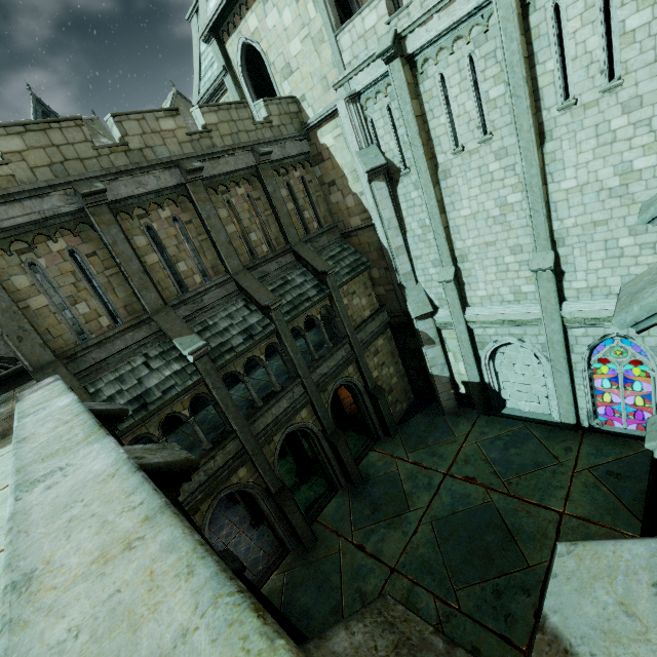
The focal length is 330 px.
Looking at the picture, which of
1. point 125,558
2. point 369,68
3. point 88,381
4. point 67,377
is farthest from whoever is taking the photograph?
point 369,68

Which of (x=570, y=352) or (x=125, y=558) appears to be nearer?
(x=125, y=558)

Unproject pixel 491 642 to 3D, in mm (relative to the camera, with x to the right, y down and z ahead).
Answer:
(4276, 8242, 8633)

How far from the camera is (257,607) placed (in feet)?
3.92

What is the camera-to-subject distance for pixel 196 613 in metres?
1.25

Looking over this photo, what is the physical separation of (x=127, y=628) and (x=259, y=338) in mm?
10782

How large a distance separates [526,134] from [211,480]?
570 inches

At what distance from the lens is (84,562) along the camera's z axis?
1.72 m

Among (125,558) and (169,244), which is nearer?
(125,558)

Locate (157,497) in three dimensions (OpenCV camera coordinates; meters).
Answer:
(-1.04, 1.03, 2.00)

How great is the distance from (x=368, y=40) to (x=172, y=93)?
4353 centimetres

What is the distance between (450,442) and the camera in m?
15.1

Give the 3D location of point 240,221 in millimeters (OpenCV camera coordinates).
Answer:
(-3450, -4217, 12914)

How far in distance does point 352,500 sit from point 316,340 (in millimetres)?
8361

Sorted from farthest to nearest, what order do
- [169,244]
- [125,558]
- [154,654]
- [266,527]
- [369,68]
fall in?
[266,527] > [369,68] > [169,244] > [125,558] > [154,654]

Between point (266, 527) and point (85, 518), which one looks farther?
point (266, 527)

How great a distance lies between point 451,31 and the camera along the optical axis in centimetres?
1011

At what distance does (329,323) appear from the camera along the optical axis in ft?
67.6

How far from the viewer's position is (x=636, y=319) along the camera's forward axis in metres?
2.92

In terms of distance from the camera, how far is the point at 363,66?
12.0m

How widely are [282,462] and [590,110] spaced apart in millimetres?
19227

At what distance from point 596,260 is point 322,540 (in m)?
14.0

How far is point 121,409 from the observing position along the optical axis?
19.2 feet
